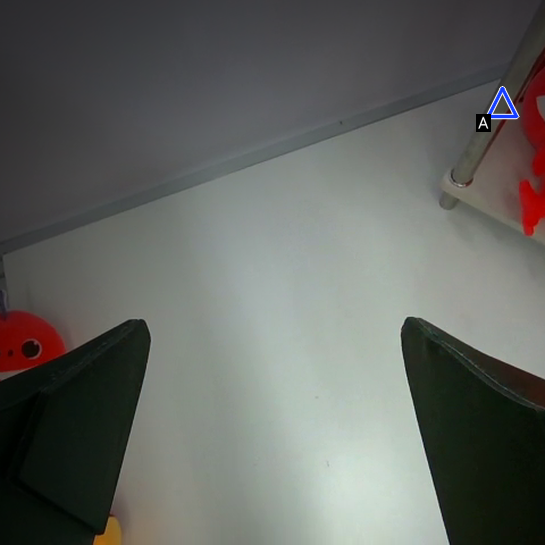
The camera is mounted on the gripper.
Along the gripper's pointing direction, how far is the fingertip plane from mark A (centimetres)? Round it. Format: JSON {"result_cm": 32}
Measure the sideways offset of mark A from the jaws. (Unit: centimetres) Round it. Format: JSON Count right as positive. {"right_cm": 22}
